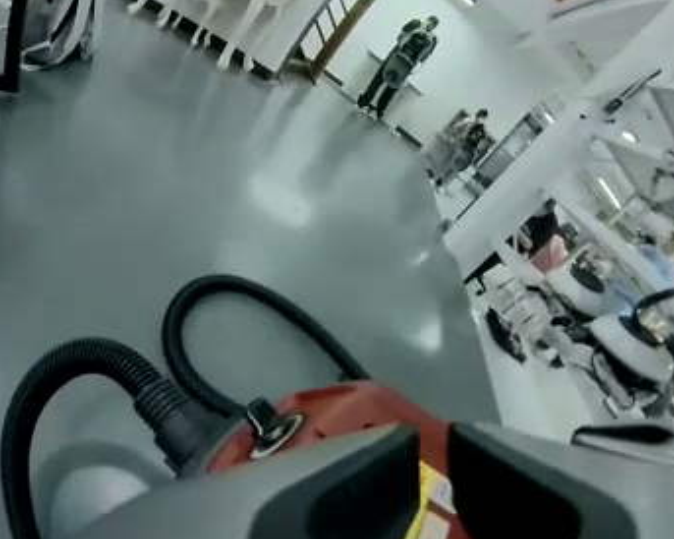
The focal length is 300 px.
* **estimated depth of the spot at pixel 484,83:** 4.12m
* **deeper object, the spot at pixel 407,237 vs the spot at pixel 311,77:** The spot at pixel 311,77
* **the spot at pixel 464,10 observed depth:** 3.53m
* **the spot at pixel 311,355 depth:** 0.73m
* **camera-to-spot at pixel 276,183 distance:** 1.25m
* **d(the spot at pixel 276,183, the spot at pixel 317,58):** 3.23m
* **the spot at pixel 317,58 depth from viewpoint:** 3.47m
